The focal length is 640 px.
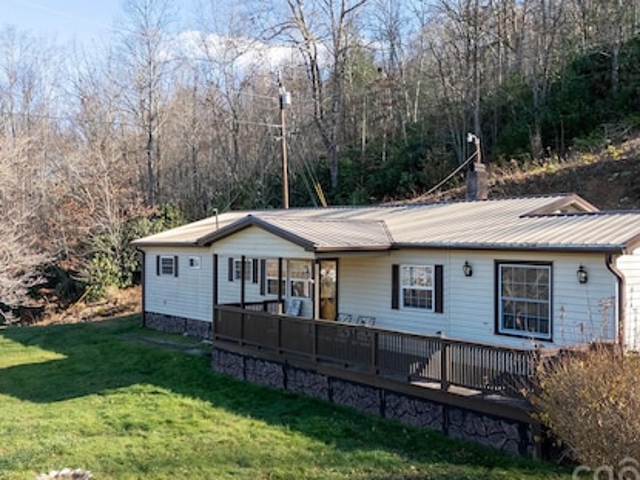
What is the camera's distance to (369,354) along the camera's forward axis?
10.9 m

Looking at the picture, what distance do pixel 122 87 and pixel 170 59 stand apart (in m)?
3.01

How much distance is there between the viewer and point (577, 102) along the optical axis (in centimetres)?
2840

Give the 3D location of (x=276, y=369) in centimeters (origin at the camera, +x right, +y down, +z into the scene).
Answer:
(-87, 262, 1298)

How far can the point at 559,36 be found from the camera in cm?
3136

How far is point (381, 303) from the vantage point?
44.5 feet

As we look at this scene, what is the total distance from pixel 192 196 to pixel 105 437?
27.1 metres

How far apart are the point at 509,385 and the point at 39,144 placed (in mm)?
33632

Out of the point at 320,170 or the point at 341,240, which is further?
the point at 320,170

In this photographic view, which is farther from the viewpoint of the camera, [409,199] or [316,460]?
[409,199]

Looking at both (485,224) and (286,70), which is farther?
(286,70)

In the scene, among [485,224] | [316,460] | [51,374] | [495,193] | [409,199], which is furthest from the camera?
[409,199]

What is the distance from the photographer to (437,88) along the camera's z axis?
35010 millimetres

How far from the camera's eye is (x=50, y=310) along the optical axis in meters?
28.1

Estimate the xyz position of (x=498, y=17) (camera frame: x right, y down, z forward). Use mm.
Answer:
(8706, -10798, 30646)

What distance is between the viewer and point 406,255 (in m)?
13.0

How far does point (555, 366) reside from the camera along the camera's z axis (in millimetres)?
7123

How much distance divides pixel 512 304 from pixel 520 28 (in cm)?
2379

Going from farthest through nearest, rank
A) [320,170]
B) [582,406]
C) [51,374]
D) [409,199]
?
[320,170], [409,199], [51,374], [582,406]

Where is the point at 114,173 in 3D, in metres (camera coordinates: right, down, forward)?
(-10.39, -3.37, 33.00)

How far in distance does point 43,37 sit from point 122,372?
102 ft

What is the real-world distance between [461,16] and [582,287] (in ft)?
80.5

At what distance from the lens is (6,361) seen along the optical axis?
57.7ft
